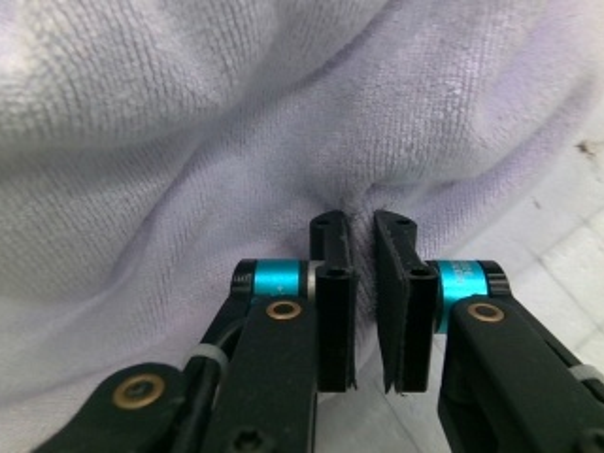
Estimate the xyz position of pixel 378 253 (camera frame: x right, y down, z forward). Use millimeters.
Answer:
(17, 6, 89)

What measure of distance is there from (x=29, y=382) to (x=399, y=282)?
8.9 centimetres

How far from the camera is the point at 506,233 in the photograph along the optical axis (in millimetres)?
117

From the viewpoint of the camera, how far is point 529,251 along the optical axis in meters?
0.116

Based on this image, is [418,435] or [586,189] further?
[586,189]

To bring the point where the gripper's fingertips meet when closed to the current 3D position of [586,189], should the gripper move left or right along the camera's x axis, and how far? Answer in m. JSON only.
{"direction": "right", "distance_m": 0.073}

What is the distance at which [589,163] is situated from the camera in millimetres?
125

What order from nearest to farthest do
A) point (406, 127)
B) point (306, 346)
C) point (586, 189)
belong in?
point (306, 346) → point (406, 127) → point (586, 189)

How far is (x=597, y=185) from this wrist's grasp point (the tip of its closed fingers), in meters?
0.080

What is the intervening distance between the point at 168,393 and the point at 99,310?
1.75 inches

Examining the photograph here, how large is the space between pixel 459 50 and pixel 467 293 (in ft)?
0.160

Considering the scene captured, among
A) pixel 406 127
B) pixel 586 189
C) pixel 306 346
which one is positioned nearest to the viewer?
pixel 306 346

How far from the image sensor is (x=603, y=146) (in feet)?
0.415

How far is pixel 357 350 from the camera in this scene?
9.2cm

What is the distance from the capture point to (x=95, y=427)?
51mm

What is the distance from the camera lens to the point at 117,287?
0.298 feet

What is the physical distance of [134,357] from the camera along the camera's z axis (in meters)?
0.095

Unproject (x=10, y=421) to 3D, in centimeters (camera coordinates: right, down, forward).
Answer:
(-7.5, 5.1, 10.8)

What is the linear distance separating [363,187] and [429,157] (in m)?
0.016

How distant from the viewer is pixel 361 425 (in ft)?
0.336

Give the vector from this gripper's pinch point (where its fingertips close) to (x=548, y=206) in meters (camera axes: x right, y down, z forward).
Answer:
(0.060, -0.014, 0.007)

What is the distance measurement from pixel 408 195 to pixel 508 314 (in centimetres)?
3.9

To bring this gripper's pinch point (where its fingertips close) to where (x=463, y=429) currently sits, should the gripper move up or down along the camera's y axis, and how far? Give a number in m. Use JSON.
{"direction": "down", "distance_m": 0.026}

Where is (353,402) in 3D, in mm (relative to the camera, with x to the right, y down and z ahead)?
(13, 45, 105)

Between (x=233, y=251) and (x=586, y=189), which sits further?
(x=586, y=189)
